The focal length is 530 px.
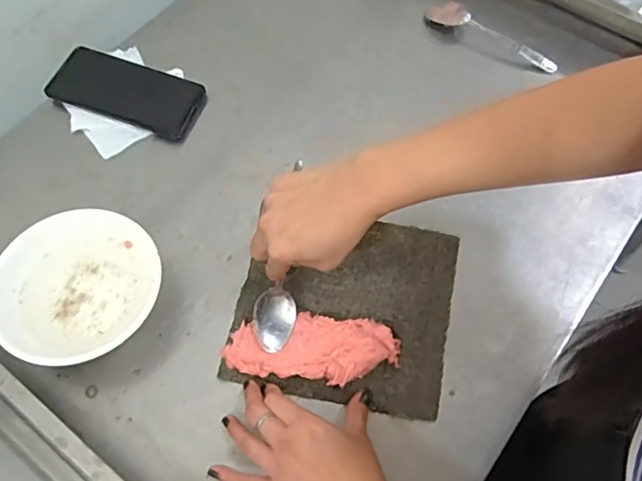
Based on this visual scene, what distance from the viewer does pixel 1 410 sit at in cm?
46.1

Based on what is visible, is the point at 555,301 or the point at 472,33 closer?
the point at 555,301

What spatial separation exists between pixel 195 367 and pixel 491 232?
31.9 cm

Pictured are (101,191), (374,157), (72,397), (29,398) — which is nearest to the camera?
(374,157)

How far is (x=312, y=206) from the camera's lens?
38.7cm

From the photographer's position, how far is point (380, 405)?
1.495 feet

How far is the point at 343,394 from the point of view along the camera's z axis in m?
0.46

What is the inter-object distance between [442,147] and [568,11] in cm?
44.0

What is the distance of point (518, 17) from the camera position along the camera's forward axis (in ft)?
2.23

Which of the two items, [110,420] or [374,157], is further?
[110,420]

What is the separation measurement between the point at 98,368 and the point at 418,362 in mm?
291

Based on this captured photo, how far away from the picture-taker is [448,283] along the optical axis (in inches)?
20.03

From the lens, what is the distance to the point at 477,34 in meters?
0.65

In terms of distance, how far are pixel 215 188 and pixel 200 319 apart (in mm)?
147

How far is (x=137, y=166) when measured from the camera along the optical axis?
57.6 centimetres

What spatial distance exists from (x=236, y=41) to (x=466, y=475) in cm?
54.4

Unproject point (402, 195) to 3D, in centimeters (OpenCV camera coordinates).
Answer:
(5.7, -3.2, 37.0)

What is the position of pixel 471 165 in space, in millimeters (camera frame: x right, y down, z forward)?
(101, -50, 351)

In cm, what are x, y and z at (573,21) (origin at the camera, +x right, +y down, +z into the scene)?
(31.4, -27.2, 66.1)

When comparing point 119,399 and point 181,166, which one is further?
point 181,166

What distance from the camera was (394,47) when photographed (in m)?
0.66

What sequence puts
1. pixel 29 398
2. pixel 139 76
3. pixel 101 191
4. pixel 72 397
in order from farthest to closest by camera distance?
pixel 139 76, pixel 101 191, pixel 72 397, pixel 29 398

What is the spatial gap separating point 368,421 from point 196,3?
1.821 feet
